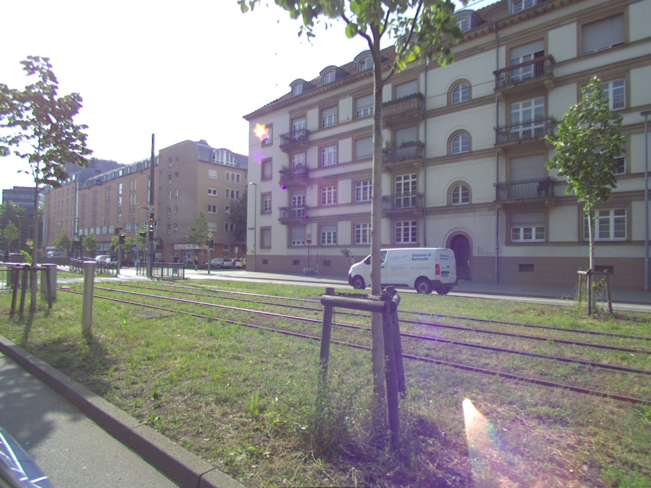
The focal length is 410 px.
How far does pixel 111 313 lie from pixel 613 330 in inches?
467

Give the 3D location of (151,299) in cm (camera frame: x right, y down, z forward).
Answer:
(-628, 194, 1474)

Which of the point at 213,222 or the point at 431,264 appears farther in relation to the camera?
the point at 213,222

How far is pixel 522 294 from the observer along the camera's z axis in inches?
727

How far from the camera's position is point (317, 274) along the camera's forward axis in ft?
108

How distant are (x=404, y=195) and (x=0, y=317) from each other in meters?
22.4

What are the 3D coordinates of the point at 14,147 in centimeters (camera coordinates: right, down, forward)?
(-716, -218, 938)

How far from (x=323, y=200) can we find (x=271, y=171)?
22.9 ft

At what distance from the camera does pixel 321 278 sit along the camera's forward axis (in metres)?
31.5

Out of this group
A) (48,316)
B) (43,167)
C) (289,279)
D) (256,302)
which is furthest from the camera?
(289,279)

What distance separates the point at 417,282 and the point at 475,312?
501cm

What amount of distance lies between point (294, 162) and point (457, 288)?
77.9 feet

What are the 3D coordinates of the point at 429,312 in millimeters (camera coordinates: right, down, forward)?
(2972, 1896, 11644)

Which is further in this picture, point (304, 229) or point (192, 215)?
point (192, 215)

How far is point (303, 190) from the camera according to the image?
34823 mm

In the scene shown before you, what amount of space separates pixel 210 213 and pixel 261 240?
93.6ft

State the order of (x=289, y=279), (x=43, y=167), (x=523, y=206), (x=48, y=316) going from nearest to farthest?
(x=48, y=316), (x=43, y=167), (x=523, y=206), (x=289, y=279)

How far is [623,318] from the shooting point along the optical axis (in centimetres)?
1011

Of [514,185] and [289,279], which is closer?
[514,185]

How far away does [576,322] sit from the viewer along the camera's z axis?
918cm

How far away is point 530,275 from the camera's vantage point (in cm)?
2240

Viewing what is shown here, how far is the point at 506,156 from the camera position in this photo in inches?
924

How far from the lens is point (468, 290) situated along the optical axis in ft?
50.2
